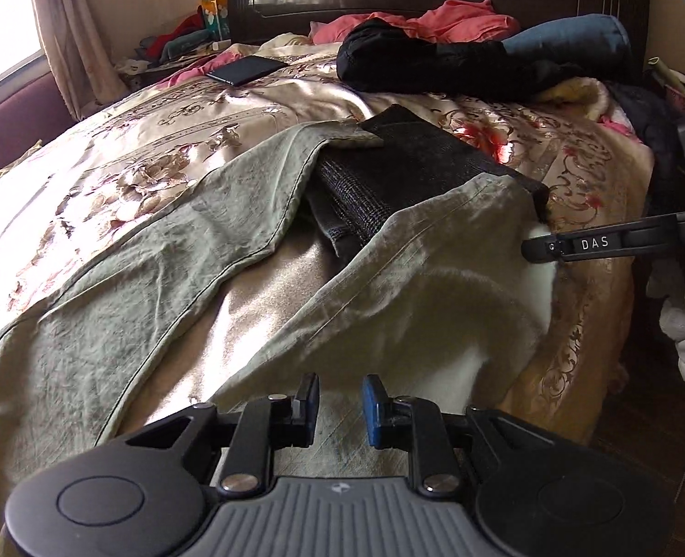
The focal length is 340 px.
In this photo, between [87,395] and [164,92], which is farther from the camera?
[164,92]

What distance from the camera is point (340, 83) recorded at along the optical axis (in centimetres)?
55.0

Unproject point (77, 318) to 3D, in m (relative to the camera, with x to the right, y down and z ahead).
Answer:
(-0.228, 0.030, 0.229)

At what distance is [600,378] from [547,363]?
0.063 m

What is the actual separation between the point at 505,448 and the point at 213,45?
1.825 m

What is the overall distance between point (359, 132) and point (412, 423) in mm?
292

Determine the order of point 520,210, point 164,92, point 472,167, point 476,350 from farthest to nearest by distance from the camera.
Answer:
point 164,92 → point 472,167 → point 520,210 → point 476,350

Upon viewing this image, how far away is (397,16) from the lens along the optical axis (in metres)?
0.651

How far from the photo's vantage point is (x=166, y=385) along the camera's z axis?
193mm

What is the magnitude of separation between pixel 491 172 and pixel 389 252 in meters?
0.200

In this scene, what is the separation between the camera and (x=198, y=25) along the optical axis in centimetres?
135.0

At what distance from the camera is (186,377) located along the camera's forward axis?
19.6 cm

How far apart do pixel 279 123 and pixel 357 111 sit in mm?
114

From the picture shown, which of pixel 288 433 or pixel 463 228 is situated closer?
pixel 288 433

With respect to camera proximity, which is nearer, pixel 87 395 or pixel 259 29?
pixel 87 395

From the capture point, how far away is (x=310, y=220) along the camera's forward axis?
0.299 meters

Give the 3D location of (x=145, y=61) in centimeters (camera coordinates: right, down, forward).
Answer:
(-108.8, -124.3, 139.9)

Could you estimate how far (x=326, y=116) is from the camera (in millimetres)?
446

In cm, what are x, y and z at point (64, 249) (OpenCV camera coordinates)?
(-32.5, -4.2, 30.4)

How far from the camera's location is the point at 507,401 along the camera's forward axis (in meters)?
0.195

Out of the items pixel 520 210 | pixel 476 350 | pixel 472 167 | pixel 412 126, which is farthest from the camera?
pixel 412 126

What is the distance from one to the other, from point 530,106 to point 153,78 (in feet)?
5.627

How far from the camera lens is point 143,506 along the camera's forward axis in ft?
0.147
